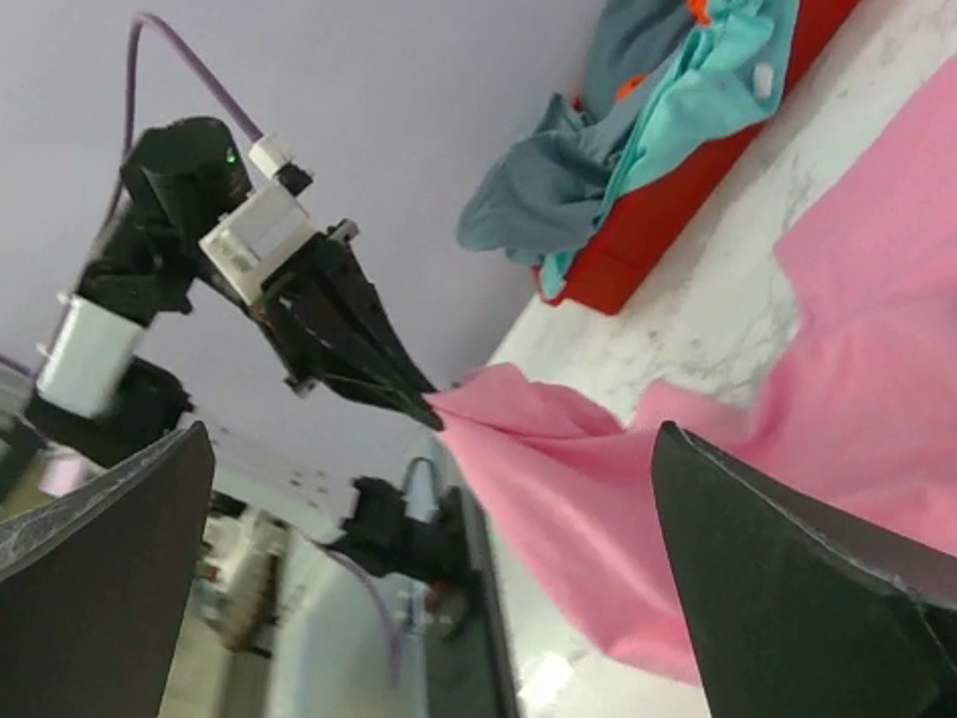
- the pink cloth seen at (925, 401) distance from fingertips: 0.40m
